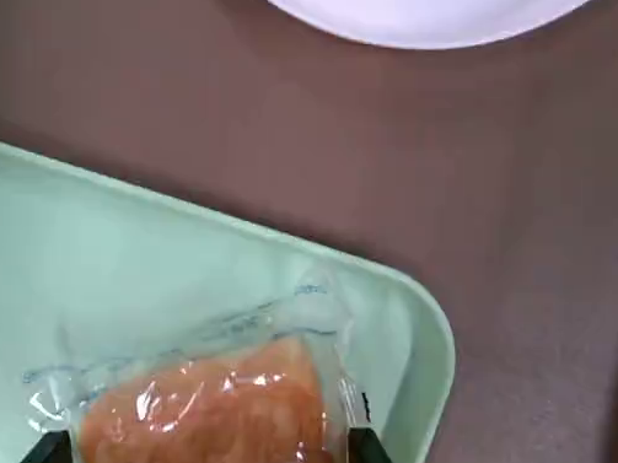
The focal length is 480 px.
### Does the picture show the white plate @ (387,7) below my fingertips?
No.

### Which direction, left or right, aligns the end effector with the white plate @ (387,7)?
Right, that's it.

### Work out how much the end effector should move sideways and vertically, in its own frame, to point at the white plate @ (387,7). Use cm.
It's 6.1cm right and 14.4cm up.

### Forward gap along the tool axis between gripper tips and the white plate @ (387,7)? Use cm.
Approximately 2.8cm.

